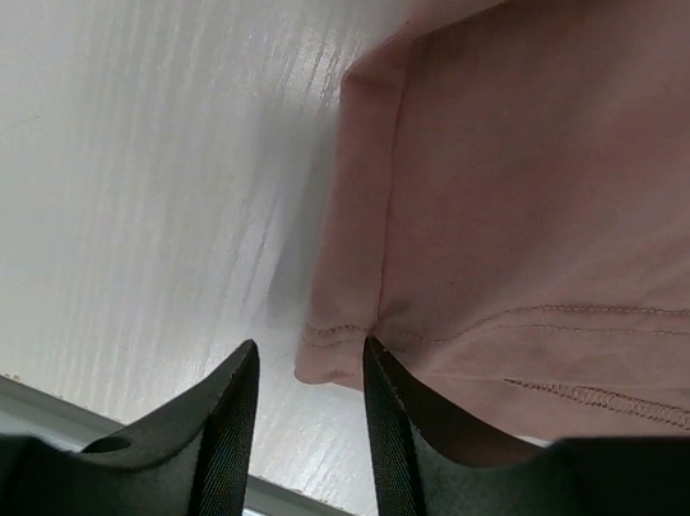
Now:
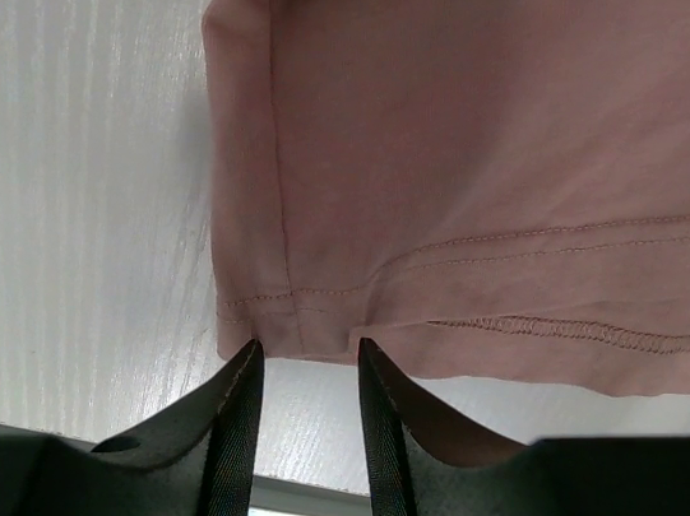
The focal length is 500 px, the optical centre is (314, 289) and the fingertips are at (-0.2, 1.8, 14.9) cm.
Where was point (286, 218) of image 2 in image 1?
[386, 263]
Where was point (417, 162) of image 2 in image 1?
[523, 228]
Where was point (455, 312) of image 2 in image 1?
[533, 375]
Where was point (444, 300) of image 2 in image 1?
[524, 361]
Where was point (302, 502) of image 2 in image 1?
out of view
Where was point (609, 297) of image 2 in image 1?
out of view
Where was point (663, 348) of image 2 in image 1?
out of view
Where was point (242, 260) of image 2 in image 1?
[338, 294]
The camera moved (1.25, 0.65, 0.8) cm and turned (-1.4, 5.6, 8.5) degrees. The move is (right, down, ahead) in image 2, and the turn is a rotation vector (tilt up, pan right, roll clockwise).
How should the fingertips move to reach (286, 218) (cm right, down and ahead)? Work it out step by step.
Match in image 1: (386, 263)
Lens distortion: small
Without the rotation = (386, 263) rotated by (1.4, -5.6, -8.5) degrees = (331, 244)
Disparity in x = 331 - 286 = 45 px
Pixels from centre = 331 - 314 = 17 px
Depth = (focal length × move right - pixels from centre × move ahead) / disparity = (500 × 1.25 - 17 × 0.8) / 45 = (625 - 13.6) / 45 = 611.4 / 45 = 13.6 cm
Right of the camera = (x - centre x) × depth / focal length = (286 - 314) × 13.6 / 500 = -0.8 cm
Down from the camera = (y - centre y) × depth / focal length = (218 - 289) × 13.6 / 500 = -1.9 cm
Offset = (right, down, depth) - fingertips = (-0.8, -1.9, 13.6) - (-0.2, 1.8, 14.9) = (-0.6, -3.7, -1.3) cm
Between the fingers? no
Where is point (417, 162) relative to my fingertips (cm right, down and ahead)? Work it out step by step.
Match in image 1: (523, 228)
Lens distortion: small
Without the rotation = (523, 228) rotated by (1.4, -5.6, -8.5) degrees = (457, 192)
Disparity in x = 457 - 417 = 40 px
Pixels from centre = 457 - 314 = 143 px
Depth = (focal length × move right - pixels from centre × move ahead) / disparity = (500 × 1.25 - 143 × 0.8) / 40 = (625 - 114.4) / 40 = 510.6 / 40 = 12.8 cm
Right of the camera = (x - centre x) × depth / focal length = (417 - 314) × 12.8 / 500 = 2.6 cm
Down from the camera = (y - centre y) × depth / focal length = (162 - 289) × 12.8 / 500 = -3.3 cm
Offset = (right, down, depth) - fingertips = (2.6, -3.3, 12.8) - (-0.2, 1.8, 14.9) = (2.8, -5.1, -2.1) cm
Between the fingers? no
